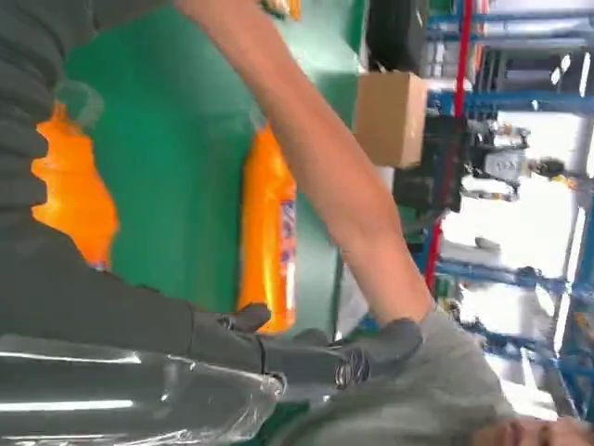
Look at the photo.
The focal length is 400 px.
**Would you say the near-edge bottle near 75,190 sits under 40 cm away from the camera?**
yes

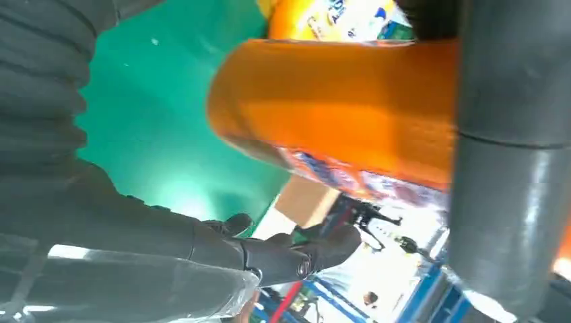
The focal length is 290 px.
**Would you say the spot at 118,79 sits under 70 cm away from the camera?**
yes

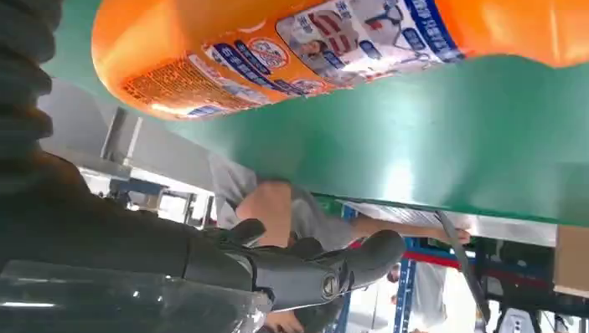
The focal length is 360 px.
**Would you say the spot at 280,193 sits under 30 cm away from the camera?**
no

